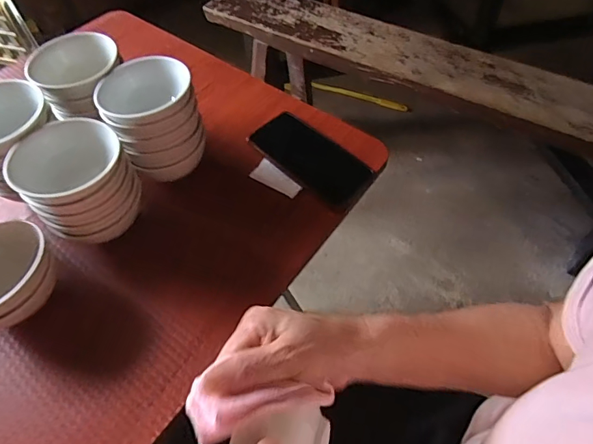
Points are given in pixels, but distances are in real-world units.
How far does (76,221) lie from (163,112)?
0.13 meters

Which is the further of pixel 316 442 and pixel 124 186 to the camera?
pixel 124 186

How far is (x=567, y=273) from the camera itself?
1024mm

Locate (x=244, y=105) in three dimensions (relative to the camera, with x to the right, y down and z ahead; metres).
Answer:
(-0.074, -0.171, 0.610)

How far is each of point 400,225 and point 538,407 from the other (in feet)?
2.75

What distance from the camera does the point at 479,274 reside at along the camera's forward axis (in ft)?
3.48

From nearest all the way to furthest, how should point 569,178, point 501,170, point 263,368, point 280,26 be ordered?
1. point 263,368
2. point 280,26
3. point 569,178
4. point 501,170

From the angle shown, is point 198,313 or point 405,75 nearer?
point 198,313

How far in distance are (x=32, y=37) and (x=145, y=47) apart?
2.383 feet

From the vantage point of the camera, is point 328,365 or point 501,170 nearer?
point 328,365

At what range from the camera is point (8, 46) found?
48.73 inches

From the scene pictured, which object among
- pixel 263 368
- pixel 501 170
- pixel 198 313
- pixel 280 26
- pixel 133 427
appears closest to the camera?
pixel 263 368

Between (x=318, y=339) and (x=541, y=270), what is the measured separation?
3.030ft

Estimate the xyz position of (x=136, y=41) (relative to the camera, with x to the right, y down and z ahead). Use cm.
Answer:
(-27.1, -30.9, 70.8)

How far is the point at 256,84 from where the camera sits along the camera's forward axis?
2.054 feet

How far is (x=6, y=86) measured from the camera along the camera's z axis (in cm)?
46.0

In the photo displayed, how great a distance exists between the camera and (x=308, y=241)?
1.602 ft

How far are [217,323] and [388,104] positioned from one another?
3.491 ft

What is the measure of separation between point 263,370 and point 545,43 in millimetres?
1320

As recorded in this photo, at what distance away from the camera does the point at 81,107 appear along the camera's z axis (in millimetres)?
479

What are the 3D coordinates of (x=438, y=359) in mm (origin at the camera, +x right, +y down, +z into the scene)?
(113, 105, 360)

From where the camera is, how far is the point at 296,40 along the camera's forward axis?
739 mm

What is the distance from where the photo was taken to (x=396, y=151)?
4.306 ft
